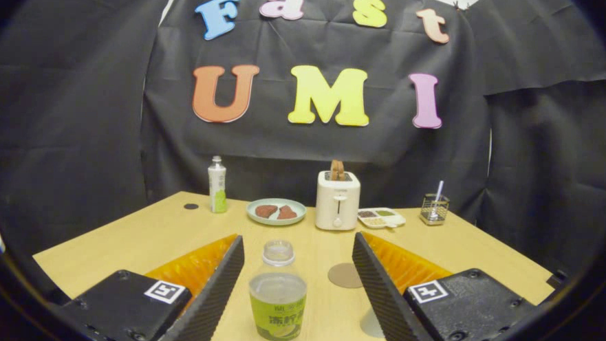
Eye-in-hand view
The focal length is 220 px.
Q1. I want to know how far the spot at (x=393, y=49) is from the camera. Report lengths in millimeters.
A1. Looks like 865 mm.

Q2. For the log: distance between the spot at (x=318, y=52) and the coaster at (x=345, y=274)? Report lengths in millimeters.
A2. About 985 mm, straight-line.

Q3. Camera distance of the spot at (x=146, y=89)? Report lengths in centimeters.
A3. Somewhere near 79 cm.

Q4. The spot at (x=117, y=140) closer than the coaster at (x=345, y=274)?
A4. No

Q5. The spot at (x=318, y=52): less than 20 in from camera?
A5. No

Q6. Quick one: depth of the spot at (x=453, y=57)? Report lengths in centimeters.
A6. Maybe 83 cm.

